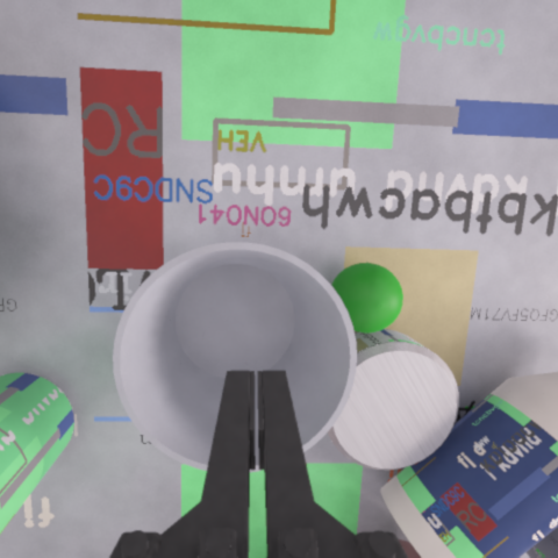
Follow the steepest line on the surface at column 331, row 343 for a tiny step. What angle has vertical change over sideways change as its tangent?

Roughly 80°

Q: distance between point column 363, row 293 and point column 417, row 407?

Roughly 8 centimetres

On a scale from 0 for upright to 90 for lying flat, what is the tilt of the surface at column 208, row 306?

Roughly 90°

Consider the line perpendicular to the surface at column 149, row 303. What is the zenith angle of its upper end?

Roughly 80°

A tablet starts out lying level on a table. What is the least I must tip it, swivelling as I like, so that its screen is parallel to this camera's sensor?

Roughly 12°

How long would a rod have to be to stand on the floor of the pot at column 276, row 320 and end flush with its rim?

Roughly 7 centimetres

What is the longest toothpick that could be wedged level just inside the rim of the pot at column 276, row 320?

Roughly 10 centimetres

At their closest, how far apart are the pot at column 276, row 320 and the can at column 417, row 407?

Roughly 2 centimetres

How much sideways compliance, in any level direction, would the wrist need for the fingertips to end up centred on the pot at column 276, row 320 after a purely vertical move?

Roughly 1 centimetre

